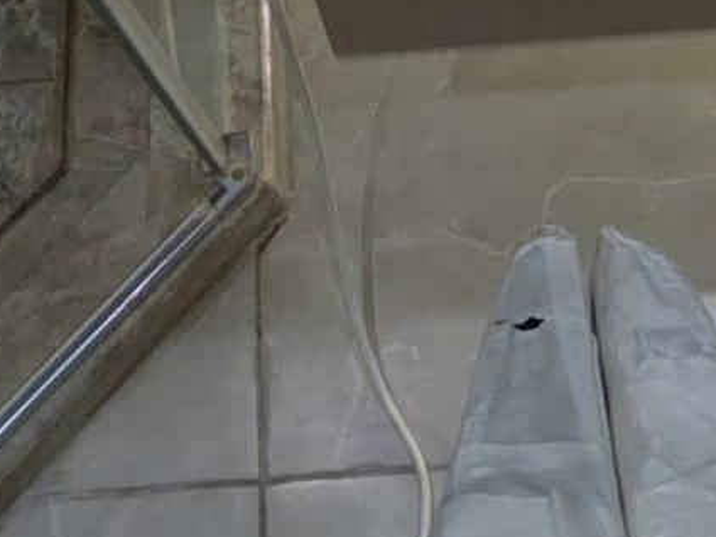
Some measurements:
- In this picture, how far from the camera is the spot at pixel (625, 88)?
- 0.688 meters
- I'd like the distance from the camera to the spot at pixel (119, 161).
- 0.686 meters
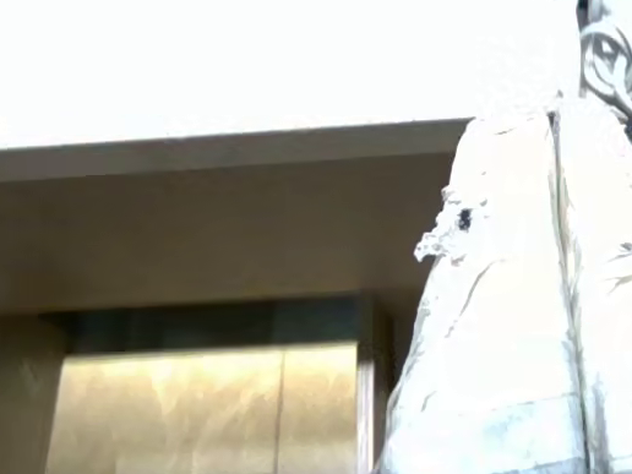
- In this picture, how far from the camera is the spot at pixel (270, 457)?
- 1.161 meters
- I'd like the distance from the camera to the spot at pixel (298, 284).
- 0.722 meters
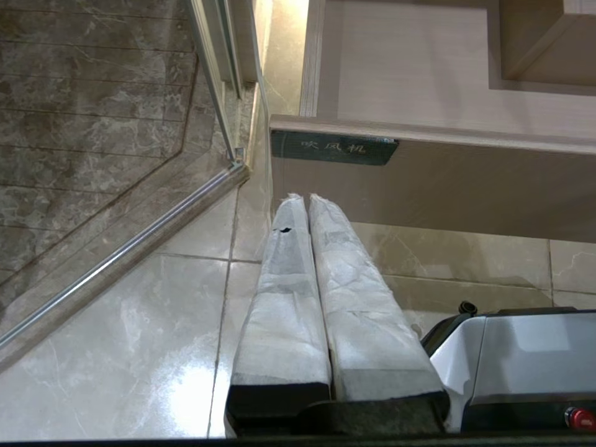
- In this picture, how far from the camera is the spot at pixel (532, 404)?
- 0.460 meters
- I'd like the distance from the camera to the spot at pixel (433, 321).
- 0.713 meters
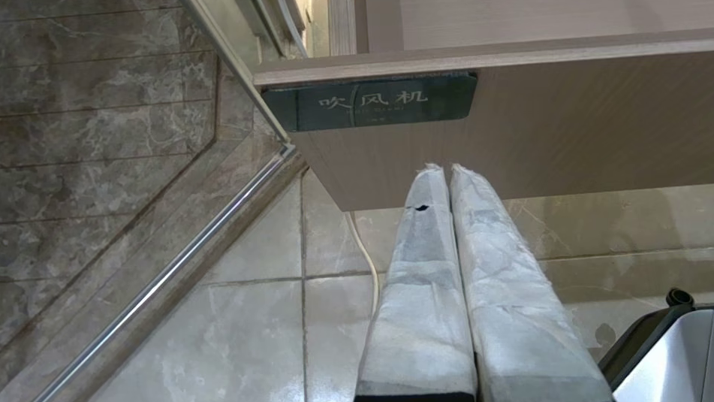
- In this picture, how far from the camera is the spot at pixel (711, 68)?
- 0.210 meters
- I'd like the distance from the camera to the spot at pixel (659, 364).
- 0.359 meters
